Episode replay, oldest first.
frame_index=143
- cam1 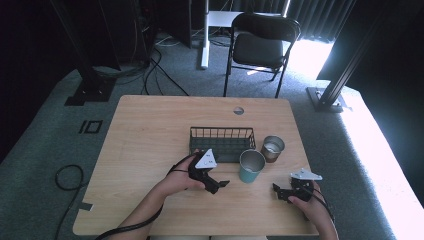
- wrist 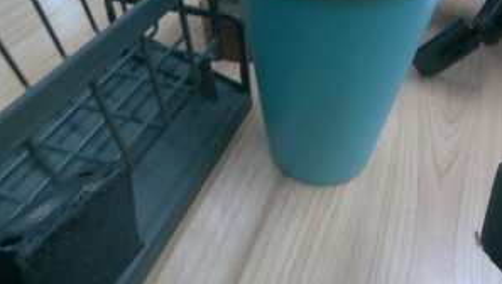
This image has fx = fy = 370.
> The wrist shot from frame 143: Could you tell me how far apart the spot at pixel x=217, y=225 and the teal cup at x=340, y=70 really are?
~99 millimeters
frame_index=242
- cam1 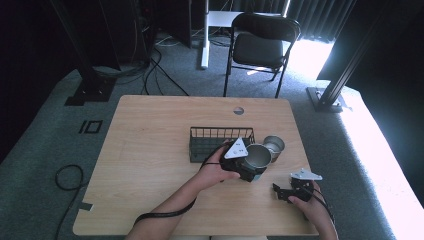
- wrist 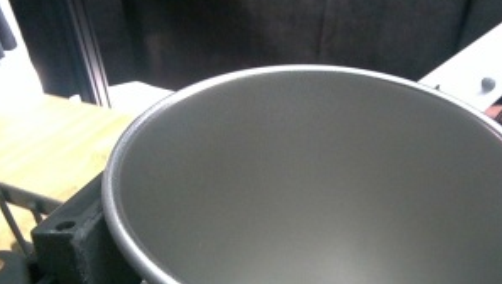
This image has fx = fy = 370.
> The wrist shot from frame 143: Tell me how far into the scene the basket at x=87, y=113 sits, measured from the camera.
~220 millimeters
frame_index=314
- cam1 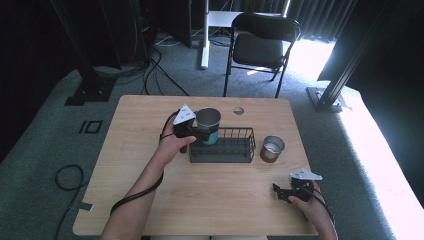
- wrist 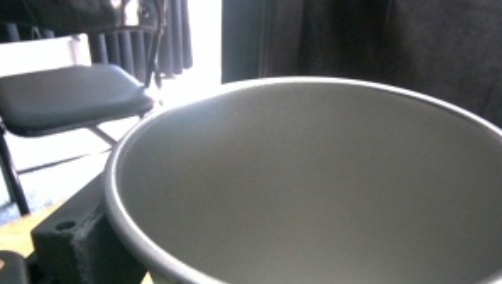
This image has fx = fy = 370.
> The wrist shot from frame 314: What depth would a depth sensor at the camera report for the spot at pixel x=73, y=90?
~1049 millimeters
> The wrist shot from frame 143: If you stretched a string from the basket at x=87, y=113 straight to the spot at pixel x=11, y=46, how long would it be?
~149 millimeters
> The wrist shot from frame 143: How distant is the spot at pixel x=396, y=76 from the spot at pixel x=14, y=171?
~193 millimeters
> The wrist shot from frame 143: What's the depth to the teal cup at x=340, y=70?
~133 millimeters
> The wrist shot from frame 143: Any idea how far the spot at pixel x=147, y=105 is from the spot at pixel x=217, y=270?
~102 millimeters
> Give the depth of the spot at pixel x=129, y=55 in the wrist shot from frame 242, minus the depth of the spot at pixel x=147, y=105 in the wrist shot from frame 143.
1210 millimeters
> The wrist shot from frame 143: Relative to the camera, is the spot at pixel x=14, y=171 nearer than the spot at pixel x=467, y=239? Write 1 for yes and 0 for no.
0
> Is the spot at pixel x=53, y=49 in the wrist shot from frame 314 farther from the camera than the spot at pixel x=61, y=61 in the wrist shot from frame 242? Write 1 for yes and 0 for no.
1
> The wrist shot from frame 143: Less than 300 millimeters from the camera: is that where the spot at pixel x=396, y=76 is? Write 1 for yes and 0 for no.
1
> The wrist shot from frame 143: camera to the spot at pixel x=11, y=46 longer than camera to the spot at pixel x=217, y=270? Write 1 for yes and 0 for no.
1
